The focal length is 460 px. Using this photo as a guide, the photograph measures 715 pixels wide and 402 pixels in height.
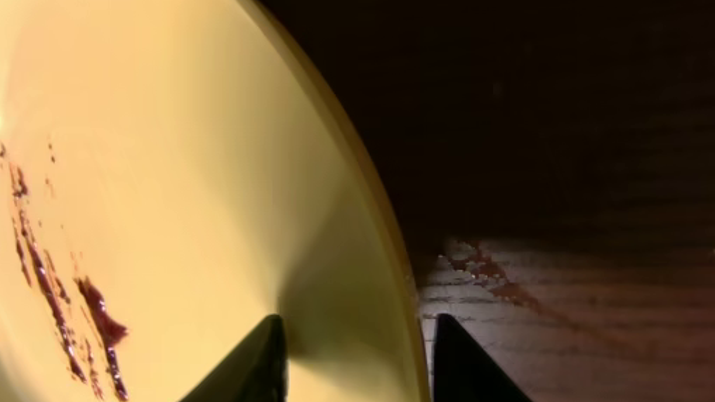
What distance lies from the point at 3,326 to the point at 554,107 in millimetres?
182

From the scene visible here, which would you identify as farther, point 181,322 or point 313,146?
point 181,322

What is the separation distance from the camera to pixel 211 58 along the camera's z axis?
94 millimetres

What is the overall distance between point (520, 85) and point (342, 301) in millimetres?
59

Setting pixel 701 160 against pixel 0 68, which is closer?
pixel 701 160

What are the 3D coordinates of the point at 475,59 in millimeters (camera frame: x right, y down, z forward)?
(25, -30, 96)

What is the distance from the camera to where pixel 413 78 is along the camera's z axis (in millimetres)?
100

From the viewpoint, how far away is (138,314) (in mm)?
126

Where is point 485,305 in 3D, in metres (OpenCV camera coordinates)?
(0.031, 0.025, 0.112)

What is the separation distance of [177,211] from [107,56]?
0.130ft

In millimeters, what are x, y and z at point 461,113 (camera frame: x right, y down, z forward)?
(23, -19, 100)

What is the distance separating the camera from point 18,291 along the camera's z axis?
14.6 cm

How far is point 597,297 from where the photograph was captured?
0.104 metres

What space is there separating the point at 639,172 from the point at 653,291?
0.091 ft

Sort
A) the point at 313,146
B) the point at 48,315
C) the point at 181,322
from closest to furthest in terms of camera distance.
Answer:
the point at 313,146 → the point at 181,322 → the point at 48,315

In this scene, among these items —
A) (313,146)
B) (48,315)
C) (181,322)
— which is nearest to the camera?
(313,146)

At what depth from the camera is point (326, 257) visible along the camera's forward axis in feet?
0.311

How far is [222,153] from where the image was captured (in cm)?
10.0

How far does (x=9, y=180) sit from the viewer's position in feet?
0.436

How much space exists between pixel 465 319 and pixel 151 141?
88 millimetres

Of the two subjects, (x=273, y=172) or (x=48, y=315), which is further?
(x=48, y=315)

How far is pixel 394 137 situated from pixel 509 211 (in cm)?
3.1

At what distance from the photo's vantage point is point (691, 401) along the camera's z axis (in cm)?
10.6
